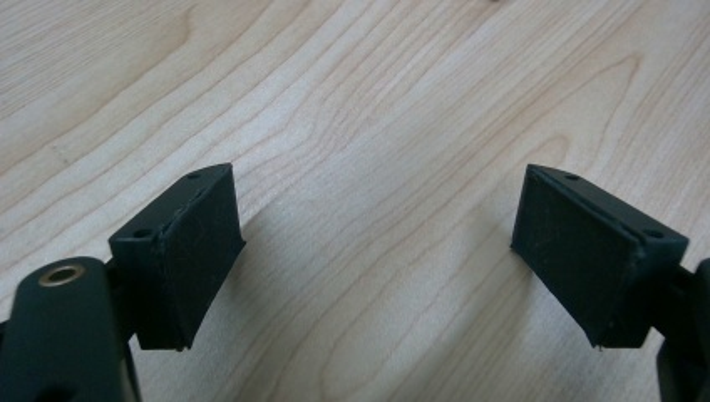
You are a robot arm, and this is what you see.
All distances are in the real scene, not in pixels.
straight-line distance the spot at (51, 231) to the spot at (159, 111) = 1.8 inches
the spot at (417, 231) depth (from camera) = 4.0 inches
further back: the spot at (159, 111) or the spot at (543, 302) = the spot at (159, 111)
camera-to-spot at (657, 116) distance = 4.6 inches
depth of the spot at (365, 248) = 3.9 inches
